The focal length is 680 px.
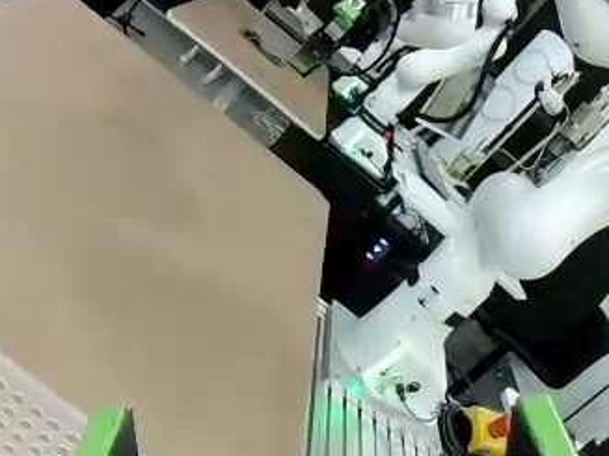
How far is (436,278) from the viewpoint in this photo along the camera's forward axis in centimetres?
98.6

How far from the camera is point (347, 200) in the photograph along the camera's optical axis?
7.022 ft

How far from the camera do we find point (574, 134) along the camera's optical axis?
15.754 feet

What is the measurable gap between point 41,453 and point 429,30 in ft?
2.356

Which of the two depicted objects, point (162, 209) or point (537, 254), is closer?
point (162, 209)

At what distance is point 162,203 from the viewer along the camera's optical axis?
2.424 ft

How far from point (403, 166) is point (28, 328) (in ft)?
6.414

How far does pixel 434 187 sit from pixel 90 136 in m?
1.762

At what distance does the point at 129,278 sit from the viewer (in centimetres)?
58.5

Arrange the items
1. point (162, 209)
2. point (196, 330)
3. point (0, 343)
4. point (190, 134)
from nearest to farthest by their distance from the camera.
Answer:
1. point (0, 343)
2. point (196, 330)
3. point (162, 209)
4. point (190, 134)

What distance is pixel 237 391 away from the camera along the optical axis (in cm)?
57.1

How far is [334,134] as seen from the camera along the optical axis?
6.907 feet

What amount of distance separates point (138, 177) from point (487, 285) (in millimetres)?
543

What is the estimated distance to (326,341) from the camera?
3.482 feet

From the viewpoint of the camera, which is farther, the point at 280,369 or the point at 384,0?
the point at 384,0

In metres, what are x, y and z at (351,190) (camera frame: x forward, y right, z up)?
(2.118, 0.146, 0.117)

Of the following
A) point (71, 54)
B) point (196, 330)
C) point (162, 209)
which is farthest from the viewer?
point (71, 54)

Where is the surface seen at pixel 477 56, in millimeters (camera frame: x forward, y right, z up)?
(1953, 522, 520)

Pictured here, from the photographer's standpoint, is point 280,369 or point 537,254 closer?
point 280,369

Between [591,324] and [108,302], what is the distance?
8.019ft

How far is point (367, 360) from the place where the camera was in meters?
1.021

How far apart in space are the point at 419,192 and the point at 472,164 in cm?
103.0

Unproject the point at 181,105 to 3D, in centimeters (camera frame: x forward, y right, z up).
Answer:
(101.8, -19.0, 18.9)
